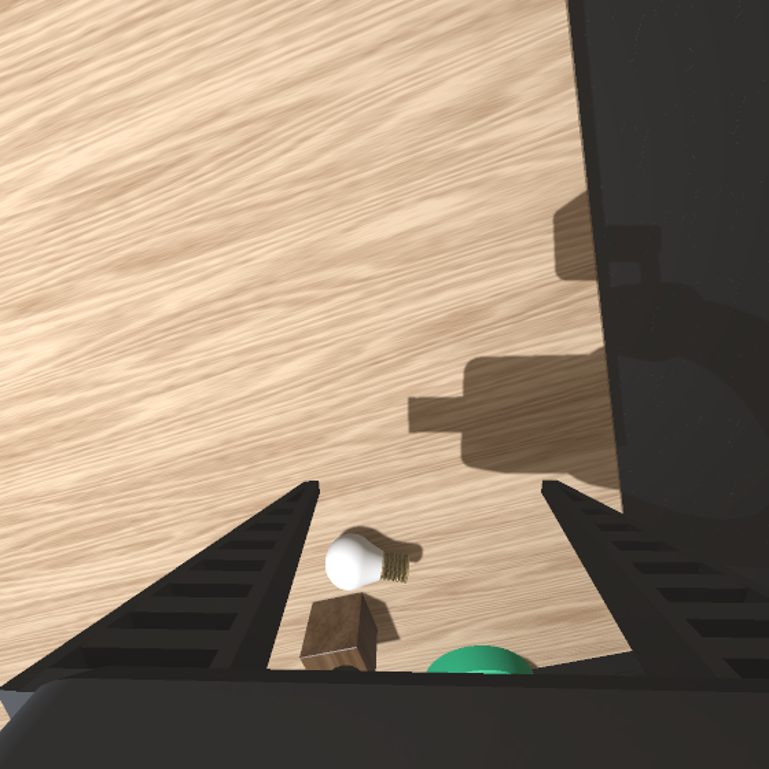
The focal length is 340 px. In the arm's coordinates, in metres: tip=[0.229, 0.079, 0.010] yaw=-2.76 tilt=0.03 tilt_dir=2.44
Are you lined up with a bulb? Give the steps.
Bulb: pixel (363, 563)
Going straight down, the gripper lands at: (413, 398)
Offset right in the picture ≈ -0.032 m
Offset up in the picture ≈ -0.097 m
Picture right, in the arm's axes = (cos(yaw), sin(yaw)) = (cos(-2.76), sin(-2.76)) = (-0.928, -0.372)
Picture up, in the arm's axes = (-sin(yaw), cos(yaw)) = (0.372, -0.928)
Move = offset right · picture right + offset up · picture up = -0.032 · (-0.928, -0.372) + (-0.097) · (0.372, -0.928) = (-0.006, 0.102) m
New position = tip + move = (0.229, 0.079) + (-0.006, 0.102) = (0.223, 0.181) m
Distance to move = √((-0.006)² + 0.102²) = 0.102 m
Lined up (within 0.02 m)? 0.102 ≥ 0.02, so no
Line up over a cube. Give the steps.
Cube: pixel (339, 635)
Going straight down, the gripper lands at: (413, 398)
Offset right in the picture ≈ -0.050 m
Offset up in the picture ≈ -0.154 m
Picture right, in the arm's axes = (cos(yaw), sin(yaw)) = (cos(-2.76), sin(-2.76)) = (-0.928, -0.372)
Picture up, in the arm's axes = (-sin(yaw), cos(yaw)) = (0.372, -0.928)
Move = offset right · picture right + offset up · picture up = -0.050 · (-0.928, -0.372) + (-0.154) · (0.372, -0.928) = (-0.011, 0.162) m
New position = tip + move = (0.229, 0.079) + (-0.011, 0.162) = (0.218, 0.241) m
Distance to move = √((-0.011)² + 0.162²) = 0.162 m
Lined up to begin with (within 0.02 m)? 0.162 ≥ 0.02, so no
